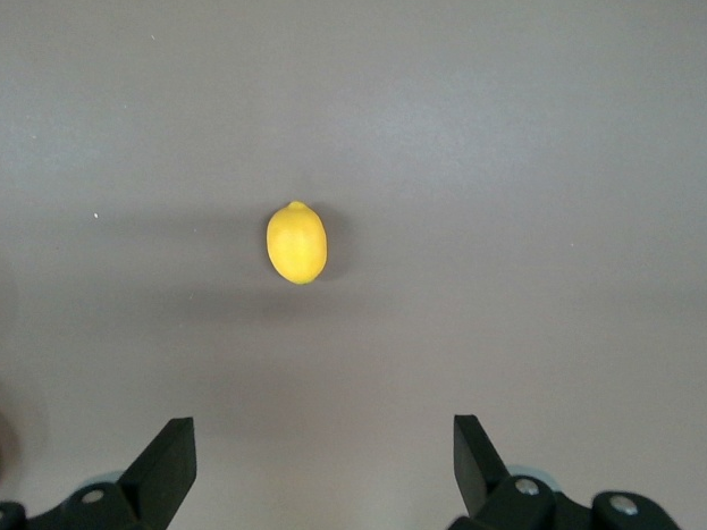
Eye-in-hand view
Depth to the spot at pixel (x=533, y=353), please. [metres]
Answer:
0.54 metres
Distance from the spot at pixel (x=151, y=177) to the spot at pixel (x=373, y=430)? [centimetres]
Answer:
42 centimetres
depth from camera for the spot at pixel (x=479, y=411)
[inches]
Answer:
22 inches
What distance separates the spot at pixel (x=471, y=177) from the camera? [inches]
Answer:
20 inches
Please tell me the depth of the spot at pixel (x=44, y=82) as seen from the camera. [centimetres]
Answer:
49 centimetres
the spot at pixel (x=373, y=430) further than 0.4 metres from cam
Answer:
yes
